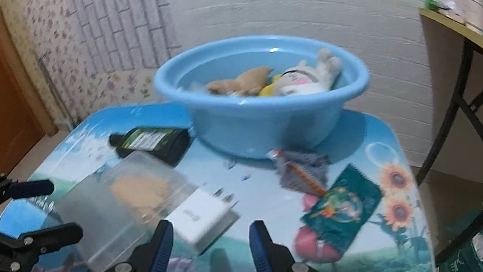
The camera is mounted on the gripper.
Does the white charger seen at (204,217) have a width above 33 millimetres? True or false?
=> True
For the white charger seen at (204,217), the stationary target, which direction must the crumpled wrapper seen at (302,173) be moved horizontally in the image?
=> Left
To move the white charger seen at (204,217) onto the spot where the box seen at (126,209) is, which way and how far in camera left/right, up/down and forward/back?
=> Left: 73 millimetres / up: 1 millimetre / forward: 19 millimetres
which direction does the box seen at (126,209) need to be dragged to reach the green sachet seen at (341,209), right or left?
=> Right
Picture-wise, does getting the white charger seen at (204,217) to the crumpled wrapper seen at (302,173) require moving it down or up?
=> Up
